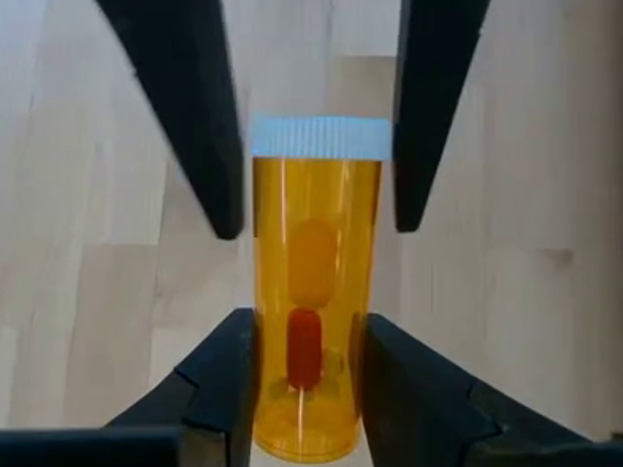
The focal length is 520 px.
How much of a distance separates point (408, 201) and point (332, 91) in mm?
235

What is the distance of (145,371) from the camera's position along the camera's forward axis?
0.29 m

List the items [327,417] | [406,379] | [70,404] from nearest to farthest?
1. [406,379]
2. [327,417]
3. [70,404]

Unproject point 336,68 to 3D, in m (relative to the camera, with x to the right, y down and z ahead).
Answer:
(0.015, -0.102, 0.322)

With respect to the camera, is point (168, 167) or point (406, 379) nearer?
point (406, 379)

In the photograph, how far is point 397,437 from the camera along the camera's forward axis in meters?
0.08

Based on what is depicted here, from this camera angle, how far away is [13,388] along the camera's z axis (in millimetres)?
285

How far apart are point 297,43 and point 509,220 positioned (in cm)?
16.7

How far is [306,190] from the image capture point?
9.3 cm

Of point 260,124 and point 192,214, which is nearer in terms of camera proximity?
point 260,124

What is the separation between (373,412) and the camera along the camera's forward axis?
0.09 metres

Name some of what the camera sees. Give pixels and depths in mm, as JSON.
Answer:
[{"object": "orange medicine bottle", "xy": [306, 277], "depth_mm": 95}]

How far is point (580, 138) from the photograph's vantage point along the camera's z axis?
316 mm

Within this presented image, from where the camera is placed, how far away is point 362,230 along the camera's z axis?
3.81 inches

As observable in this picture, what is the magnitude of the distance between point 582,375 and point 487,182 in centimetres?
11.8

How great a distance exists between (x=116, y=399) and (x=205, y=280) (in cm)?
8.5

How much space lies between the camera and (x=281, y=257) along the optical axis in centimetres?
9.5

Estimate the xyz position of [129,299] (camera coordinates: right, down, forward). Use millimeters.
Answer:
(-109, 40, 297)
